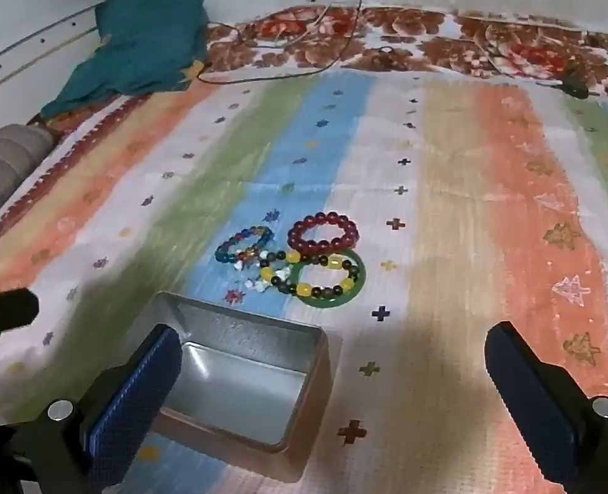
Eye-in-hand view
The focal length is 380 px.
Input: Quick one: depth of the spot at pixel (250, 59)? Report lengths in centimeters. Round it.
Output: About 87 cm.
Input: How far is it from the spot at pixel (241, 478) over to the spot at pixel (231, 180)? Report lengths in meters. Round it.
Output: It's about 0.38 m.
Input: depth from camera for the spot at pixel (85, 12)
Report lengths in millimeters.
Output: 983 mm.
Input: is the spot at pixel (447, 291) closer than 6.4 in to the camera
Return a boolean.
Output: False
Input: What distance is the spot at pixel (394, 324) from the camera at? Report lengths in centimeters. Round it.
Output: Depth: 32 cm.
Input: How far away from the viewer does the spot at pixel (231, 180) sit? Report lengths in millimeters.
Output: Somewhere near 510 mm.
